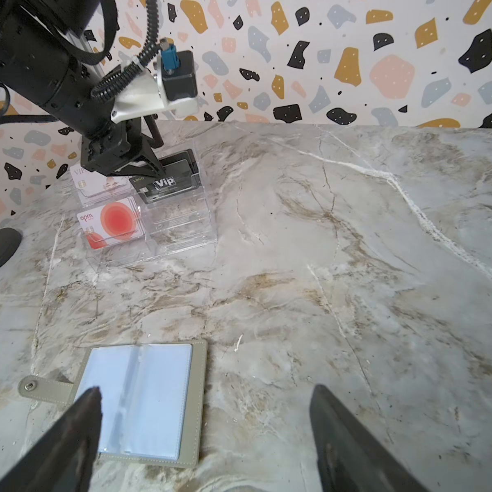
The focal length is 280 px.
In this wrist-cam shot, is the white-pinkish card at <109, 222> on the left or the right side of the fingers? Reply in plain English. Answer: In this image, the white-pinkish card at <109, 222> sits on the gripper's left.
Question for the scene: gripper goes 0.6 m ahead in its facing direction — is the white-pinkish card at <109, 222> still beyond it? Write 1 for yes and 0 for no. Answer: 0
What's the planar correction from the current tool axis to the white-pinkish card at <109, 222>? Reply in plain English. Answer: In the end effector's frame, pointing the fingers straight at the white-pinkish card at <109, 222> calls for a shift of 0.146 m left and 0.067 m down.
